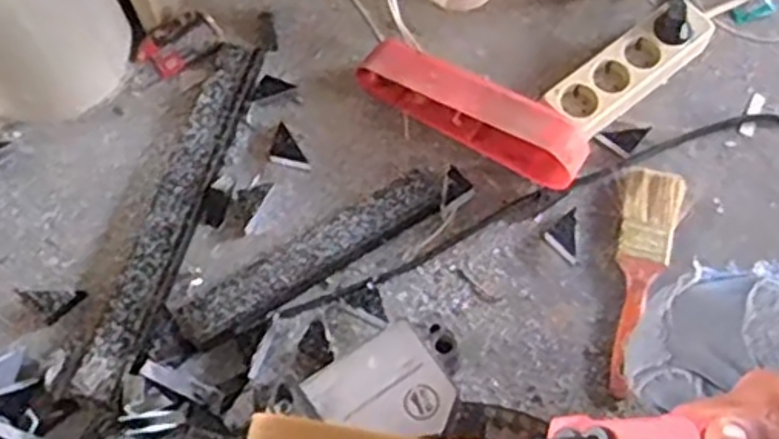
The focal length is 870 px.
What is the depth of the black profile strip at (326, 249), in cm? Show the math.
Edges: (181, 336), (445, 179)
Actual span ≈ 28.9 cm
Span in pixels = sqrt((445 - 181)^2 + (336 - 179)^2) = 307 px
Depth = focal length * actual span / span in pixels = 870 * 28.9 / 307 = 81.9 cm
